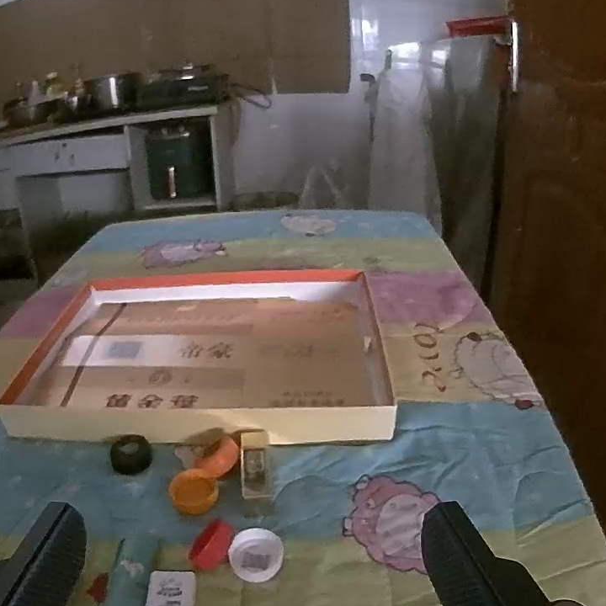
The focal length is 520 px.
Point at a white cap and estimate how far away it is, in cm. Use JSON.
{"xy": [257, 553], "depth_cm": 27.9}
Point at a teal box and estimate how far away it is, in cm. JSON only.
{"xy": [122, 599], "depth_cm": 25.3}
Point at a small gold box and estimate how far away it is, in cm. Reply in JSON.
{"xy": [255, 473], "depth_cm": 32.0}
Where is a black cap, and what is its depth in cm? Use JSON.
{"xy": [130, 454], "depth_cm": 34.9}
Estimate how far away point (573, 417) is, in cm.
78.0
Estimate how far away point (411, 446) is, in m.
0.35
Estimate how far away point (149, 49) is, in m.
1.96
